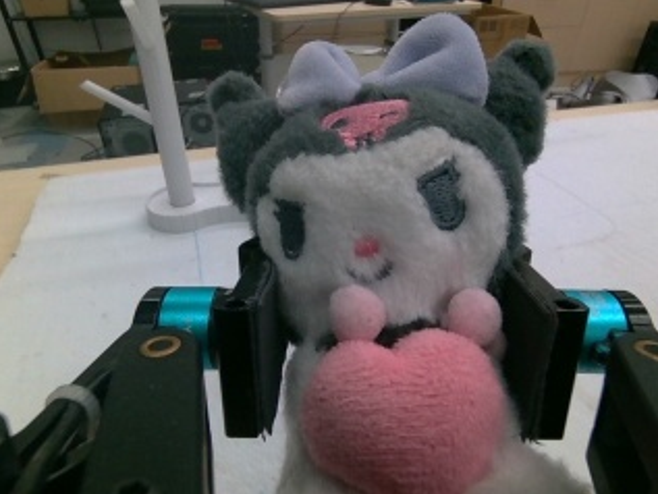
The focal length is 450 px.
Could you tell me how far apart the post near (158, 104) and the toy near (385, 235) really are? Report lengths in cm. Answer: I'd say 28 cm.
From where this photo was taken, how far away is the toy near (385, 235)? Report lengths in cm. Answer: Maybe 8 cm.
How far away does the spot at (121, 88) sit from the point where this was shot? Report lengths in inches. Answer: The camera is 67 in from the spot at (121, 88).
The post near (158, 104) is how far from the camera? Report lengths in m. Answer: The post near (158, 104) sits about 0.31 m away.
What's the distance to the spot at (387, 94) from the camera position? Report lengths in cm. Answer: The camera is 8 cm from the spot at (387, 94).
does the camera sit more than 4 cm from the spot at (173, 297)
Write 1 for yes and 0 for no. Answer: 1
